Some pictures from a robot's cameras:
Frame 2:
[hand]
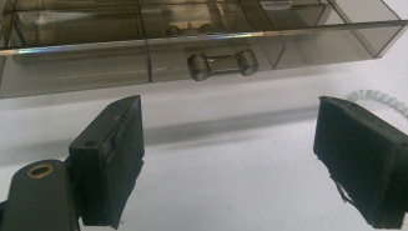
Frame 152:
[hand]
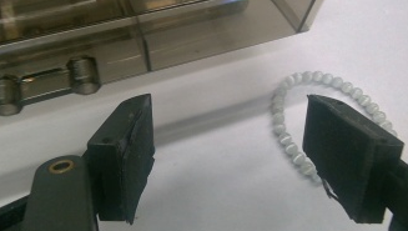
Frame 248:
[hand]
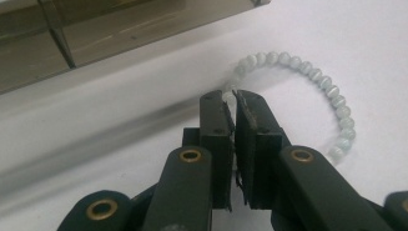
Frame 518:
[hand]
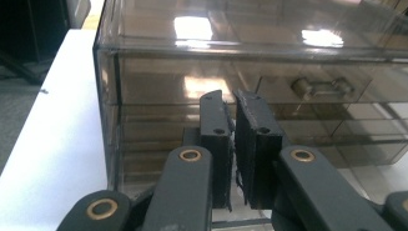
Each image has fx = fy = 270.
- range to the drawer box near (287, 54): 13.4 centimeters
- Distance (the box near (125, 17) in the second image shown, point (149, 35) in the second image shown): 1.1 centimeters
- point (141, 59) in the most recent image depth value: 12.0 centimeters
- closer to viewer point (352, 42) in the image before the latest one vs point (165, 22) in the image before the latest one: Point (165, 22) in the image before the latest one
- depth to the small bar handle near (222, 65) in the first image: 13.4 centimeters
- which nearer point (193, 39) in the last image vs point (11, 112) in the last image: Point (193, 39) in the last image
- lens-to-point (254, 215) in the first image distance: 13.8 centimeters
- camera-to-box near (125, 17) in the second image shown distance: 8.6 centimeters
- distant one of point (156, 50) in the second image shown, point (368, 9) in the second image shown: Point (368, 9) in the second image shown
